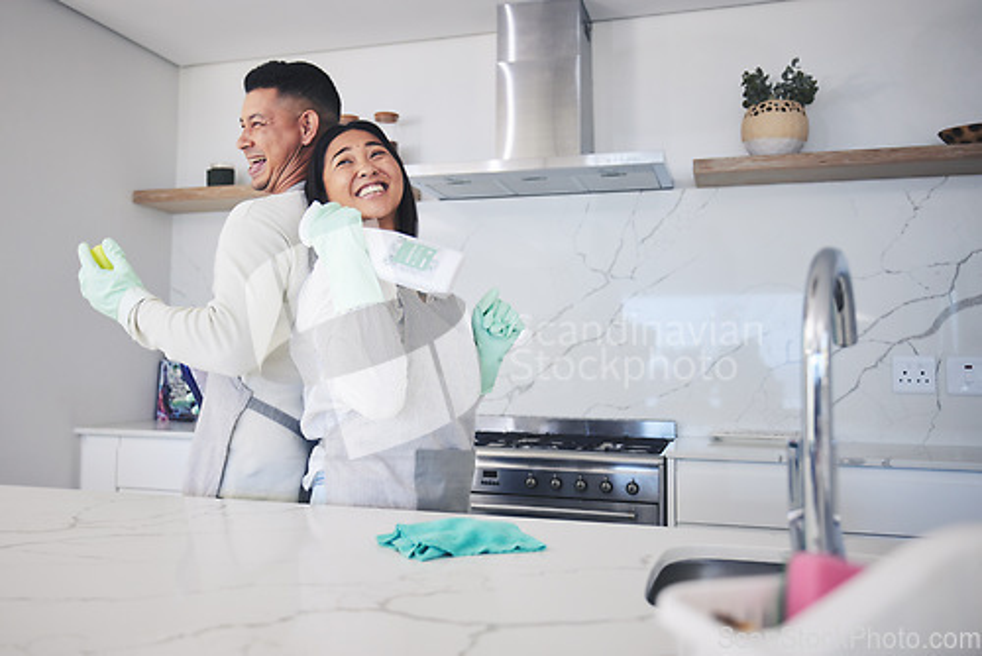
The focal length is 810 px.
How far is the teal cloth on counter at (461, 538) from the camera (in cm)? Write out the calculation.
Edges: (377, 544), (525, 532)
Actual size: about 19.0 cm
Apparent size = sqrt((525 - 377)^2 + (544 - 532)^2) = 148 px
Distance = focal length * actual size / apparent size = 810 * 19.0 / 148 = 104.0 cm
